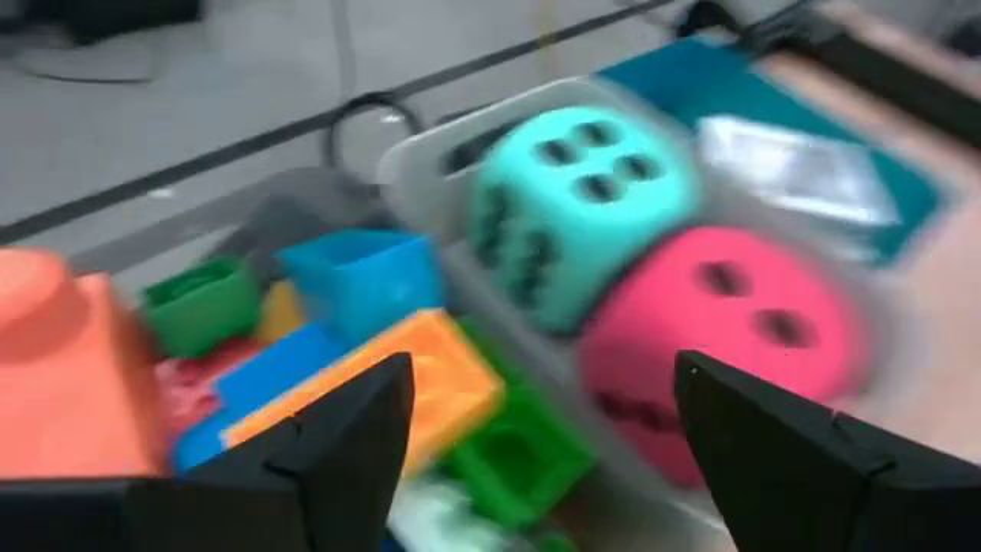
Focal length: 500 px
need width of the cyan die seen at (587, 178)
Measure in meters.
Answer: 0.106 meters wide.
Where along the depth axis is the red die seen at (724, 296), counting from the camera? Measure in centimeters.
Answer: About 18.2 centimeters from the camera.
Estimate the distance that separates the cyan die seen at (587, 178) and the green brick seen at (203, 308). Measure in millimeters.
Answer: Looks like 152 millimeters.
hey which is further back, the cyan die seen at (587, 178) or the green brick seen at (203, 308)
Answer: The cyan die lies farther out.
